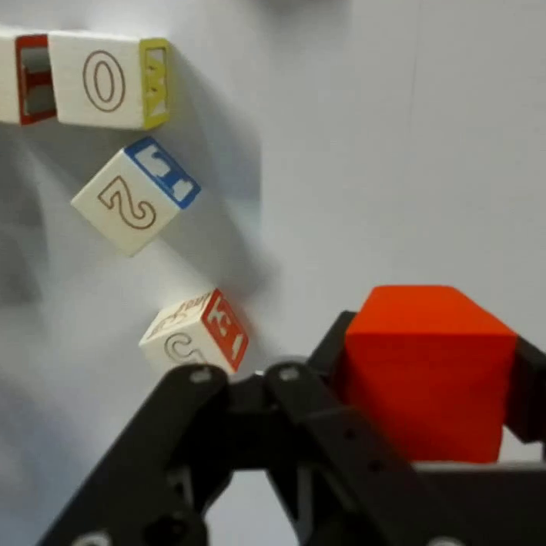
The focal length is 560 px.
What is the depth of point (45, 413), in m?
0.299
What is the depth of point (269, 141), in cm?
22.7
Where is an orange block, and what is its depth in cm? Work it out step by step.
Position in the image: (423, 375)
Endpoints: (345, 360), (507, 385)
Apparent size = √((507 − 345)² + (385 − 360)²) = 164 px
Actual size ≈ 4.1 cm
Depth = focal length × actual size ÷ apparent size = 560 × 4.1 ÷ 164 = 14.0 cm
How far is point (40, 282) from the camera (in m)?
0.265
